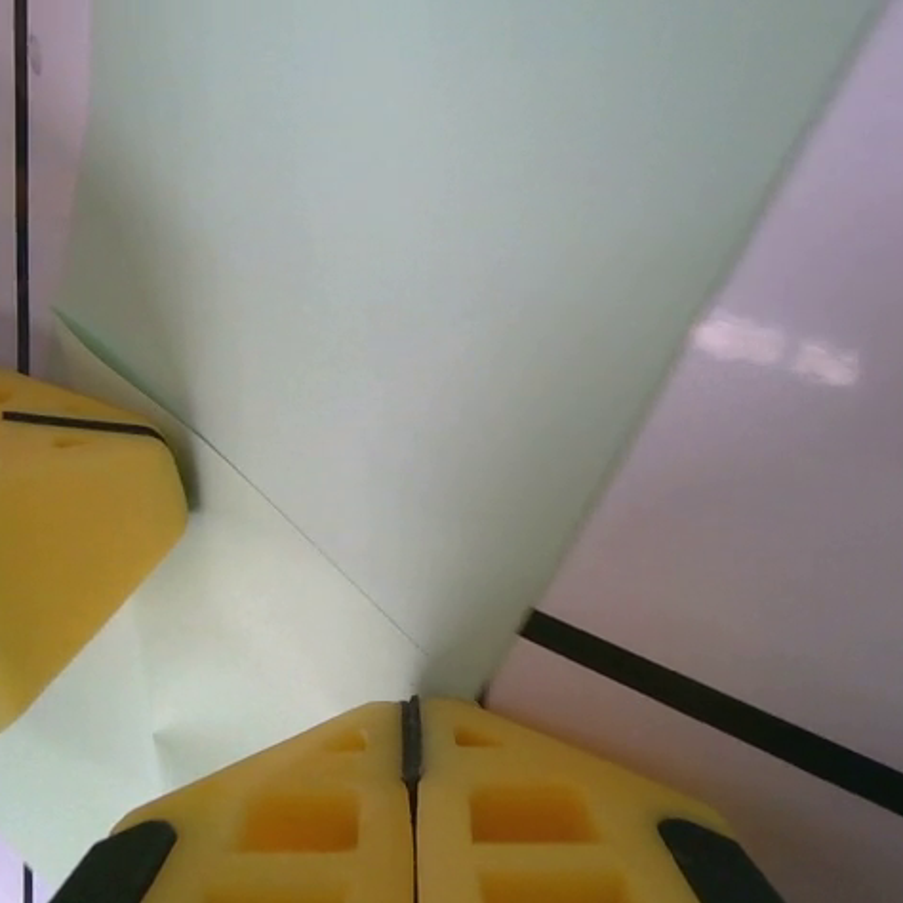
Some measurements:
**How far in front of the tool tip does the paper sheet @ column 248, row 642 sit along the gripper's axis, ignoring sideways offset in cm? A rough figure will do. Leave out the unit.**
2

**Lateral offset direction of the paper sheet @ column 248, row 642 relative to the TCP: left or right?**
left

